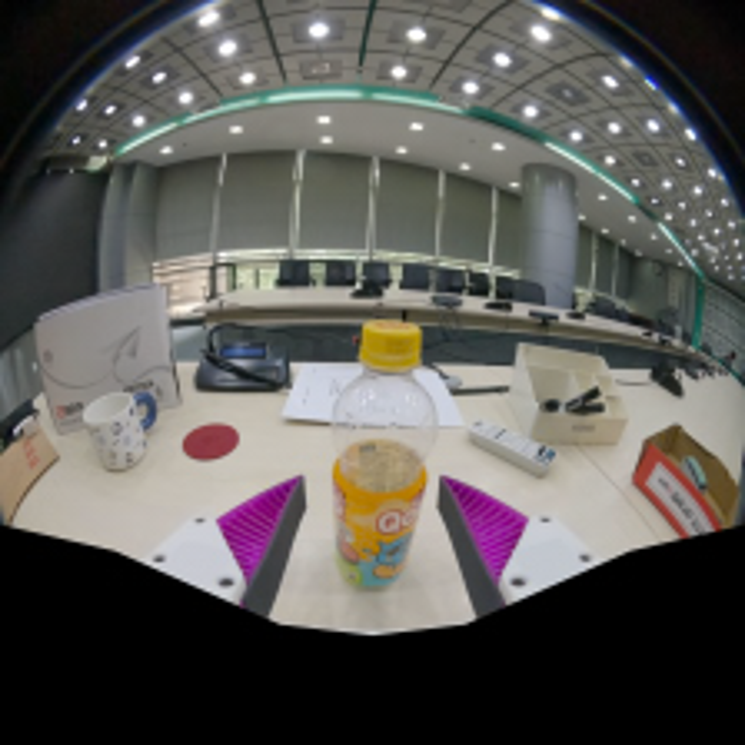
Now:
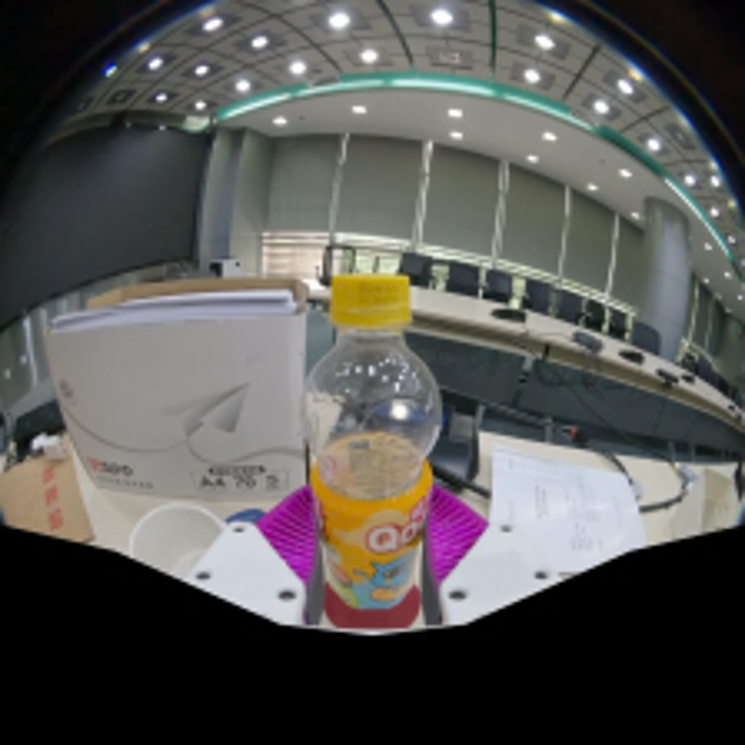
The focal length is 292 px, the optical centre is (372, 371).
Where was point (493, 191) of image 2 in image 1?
[365, 187]
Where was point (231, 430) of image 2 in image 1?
[134, 356]
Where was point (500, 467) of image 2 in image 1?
[304, 372]
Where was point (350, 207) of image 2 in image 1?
[230, 225]
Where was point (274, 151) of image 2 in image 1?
[160, 180]
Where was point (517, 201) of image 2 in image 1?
[388, 193]
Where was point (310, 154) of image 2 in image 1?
[193, 179]
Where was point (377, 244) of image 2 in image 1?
[256, 256]
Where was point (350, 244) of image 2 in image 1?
[232, 261]
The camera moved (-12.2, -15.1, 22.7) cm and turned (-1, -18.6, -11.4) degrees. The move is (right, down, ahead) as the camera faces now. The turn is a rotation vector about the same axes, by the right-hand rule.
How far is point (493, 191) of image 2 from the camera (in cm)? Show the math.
Same point in image 1: (365, 187)
Lens distortion: too large to triangulate
Depth by eye ≈ 395.7 cm
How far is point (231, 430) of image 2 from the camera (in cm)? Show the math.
Same point in image 1: (134, 356)
Lens distortion: too large to triangulate
Depth by eye ≈ 24.0 cm
